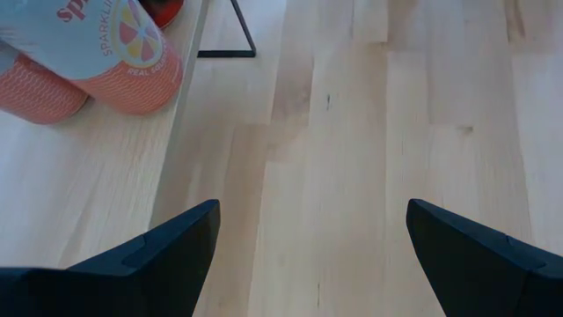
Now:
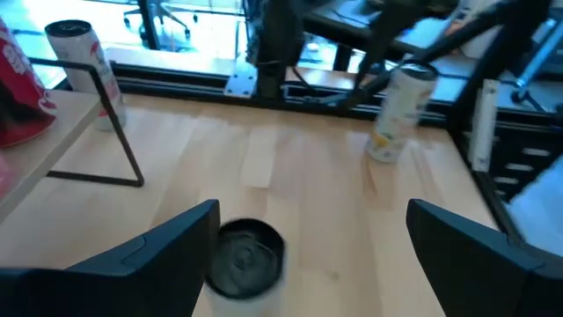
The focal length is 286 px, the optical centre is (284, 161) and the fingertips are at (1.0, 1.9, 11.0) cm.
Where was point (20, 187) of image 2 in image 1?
[186, 71]
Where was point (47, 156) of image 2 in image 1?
[193, 37]
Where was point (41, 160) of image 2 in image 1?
[191, 43]
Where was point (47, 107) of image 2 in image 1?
out of view
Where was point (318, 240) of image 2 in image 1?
[448, 96]
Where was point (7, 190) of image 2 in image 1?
[180, 81]
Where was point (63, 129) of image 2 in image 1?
[194, 5]
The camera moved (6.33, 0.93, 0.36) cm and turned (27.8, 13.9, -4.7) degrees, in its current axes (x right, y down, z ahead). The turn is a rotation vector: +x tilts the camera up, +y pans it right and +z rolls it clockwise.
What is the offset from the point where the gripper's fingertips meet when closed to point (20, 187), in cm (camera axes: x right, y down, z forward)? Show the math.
Same point in image 1: (186, 71)
Lens distortion: small
Corrected for the turn = (186, 71) rotated by (-27.8, -13.9, 4.7) degrees = (108, 200)
Disparity in x = 108 - 20 = 88 px
Pixels from centre = 108 - 284 = -176 px
Depth = (focal length · move right - pixels from centre · move ahead) / disparity = (286 · 6.33 - (-176) · 0.36) / 88 = (1810.38 - (-63.36)) / 88 = 1873.74 / 88 = 21.3 cm
Right of the camera ≈ -19.9 cm
Down from the camera ≈ 1.9 cm
Offset = (right, down, depth) - fingertips = (-19.9, 1.9, 21.3) - (1.0, 1.9, 11.0) = (-20.9, 0.0, 10.3) cm
Between the fingers? no
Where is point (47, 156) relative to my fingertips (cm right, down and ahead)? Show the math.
Same point in image 1: (193, 37)
Lens distortion: small
Corrected for the turn = (193, 37) rotated by (-27.8, -13.9, 4.7) degrees = (126, 169)
Disparity in x = 126 - 47 = 79 px
Pixels from centre = 126 - 284 = -158 px
Depth = (focal length · move right - pixels from centre · move ahead) / disparity = (286 · 6.33 - (-158) · 0.36) / 79 = (1810.38 - (-56.88)) / 79 = 1867.26 / 79 = 23.6 cm
Right of the camera ≈ -19.9 cm
Down from the camera ≈ -0.4 cm
Offset = (right, down, depth) - fingertips = (-19.9, -0.4, 23.6) - (1.0, 1.9, 11.0) = (-20.9, -2.3, 12.6) cm
Between the fingers? no
